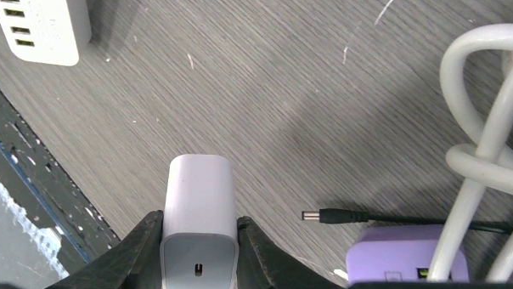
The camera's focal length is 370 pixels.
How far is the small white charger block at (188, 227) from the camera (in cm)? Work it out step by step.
True size ≈ 2.6 cm
Edge pixels: (163, 227), (236, 227)
Size in the image = 236 − 163 = 73 px
Distance from the camera = focal length × true size ÷ size in the image = 370 × 2.6 ÷ 73 = 13.2 cm
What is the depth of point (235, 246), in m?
0.129
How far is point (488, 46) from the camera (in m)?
0.110
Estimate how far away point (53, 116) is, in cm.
33.6
